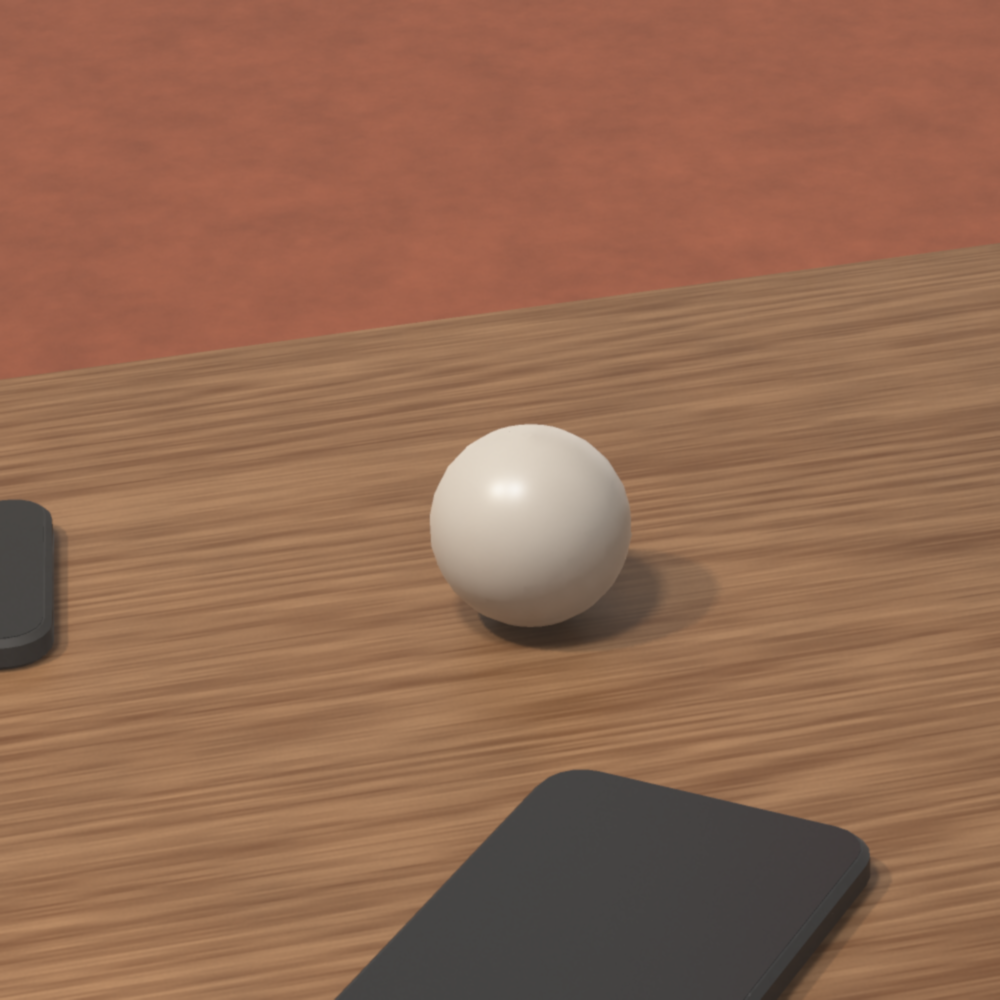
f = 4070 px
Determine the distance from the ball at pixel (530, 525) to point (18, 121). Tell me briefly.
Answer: The distance separating the ball at pixel (530, 525) and point (18, 121) is roughly 2.87 metres.
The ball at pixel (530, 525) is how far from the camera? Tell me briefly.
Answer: The distance between the lens and the ball at pixel (530, 525) is 0.93 metres.
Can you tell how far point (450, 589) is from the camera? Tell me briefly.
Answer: Point (450, 589) lies at roughly 0.97 metres from the camera.
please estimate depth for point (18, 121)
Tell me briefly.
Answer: Seen from the camera, point (18, 121) lies at a depth of 3.74 metres.
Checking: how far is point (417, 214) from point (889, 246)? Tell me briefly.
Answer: As the crow flies, point (417, 214) to point (889, 246) is 0.41 metres.
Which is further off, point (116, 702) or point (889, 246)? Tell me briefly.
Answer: For point (116, 702) versus point (889, 246), the deeper object is point (889, 246).
